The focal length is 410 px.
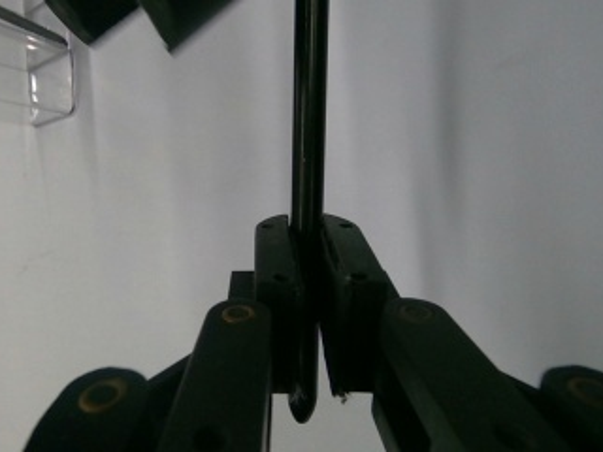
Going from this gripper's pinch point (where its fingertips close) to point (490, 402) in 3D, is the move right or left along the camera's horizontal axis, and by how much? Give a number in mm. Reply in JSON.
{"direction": "right", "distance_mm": 25}

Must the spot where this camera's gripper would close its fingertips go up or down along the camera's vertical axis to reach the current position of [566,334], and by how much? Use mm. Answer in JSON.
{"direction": "down", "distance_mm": 29}

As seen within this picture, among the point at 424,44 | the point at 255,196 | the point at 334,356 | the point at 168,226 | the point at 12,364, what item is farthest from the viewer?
the point at 12,364

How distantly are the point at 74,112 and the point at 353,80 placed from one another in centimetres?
19.9

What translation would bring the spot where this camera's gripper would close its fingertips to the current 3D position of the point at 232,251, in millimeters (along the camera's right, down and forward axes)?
(-34, 6, 93)

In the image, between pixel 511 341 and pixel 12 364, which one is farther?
pixel 12 364

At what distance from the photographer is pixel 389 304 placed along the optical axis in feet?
0.247

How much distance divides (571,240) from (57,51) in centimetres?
29.5

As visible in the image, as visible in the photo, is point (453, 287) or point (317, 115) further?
point (453, 287)

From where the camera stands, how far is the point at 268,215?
196 millimetres

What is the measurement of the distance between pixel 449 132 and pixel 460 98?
0.013m

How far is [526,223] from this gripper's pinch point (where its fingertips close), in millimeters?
85

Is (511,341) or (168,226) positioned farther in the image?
(168,226)

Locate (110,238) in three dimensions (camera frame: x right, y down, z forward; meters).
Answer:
(-0.123, 0.008, 0.252)

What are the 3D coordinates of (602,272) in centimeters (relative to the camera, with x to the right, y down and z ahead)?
(9.5, 1.5, 13.9)

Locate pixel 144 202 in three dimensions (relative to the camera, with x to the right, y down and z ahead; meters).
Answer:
(-0.094, -0.014, 0.236)

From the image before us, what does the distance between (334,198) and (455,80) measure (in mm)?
64

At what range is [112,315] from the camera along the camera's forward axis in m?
0.255

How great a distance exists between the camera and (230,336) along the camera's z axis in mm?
65

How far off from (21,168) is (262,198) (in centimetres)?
22.7

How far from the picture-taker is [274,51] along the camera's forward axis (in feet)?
0.625

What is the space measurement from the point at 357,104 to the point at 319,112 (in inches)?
3.87

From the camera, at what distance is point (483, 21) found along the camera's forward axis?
151mm

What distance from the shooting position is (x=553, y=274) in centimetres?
14.5

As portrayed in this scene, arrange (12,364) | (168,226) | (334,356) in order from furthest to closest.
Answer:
1. (12,364)
2. (168,226)
3. (334,356)

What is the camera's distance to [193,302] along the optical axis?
0.221m

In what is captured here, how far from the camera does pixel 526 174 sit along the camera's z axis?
0.147 meters
